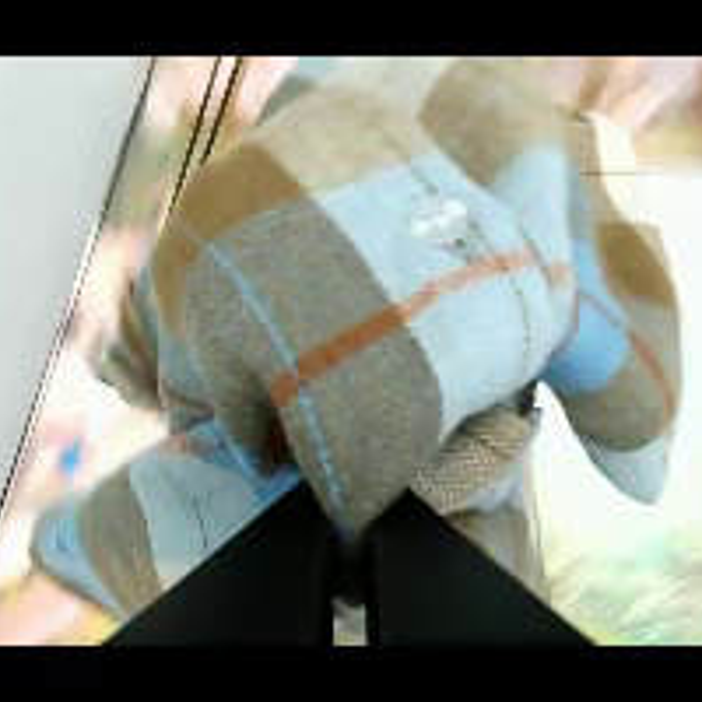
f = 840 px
The depth of the point at (570, 591) is 493 millimeters.
The range from the camera to the point at (623, 528) is 500 millimeters.
The estimated distance from the point at (594, 535) to the point at (570, 591) is 36 millimeters.
The segment joining the point at (623, 528) and the point at (665, 545) has a length of 25 millimeters.
Measured from the camera, the point at (665, 545) is 492 millimeters away.
Between the point at (559, 577) and the point at (658, 598), the distance is 54 millimeters.
From the viewpoint of this photo, the point at (658, 598) is 481 millimeters away.
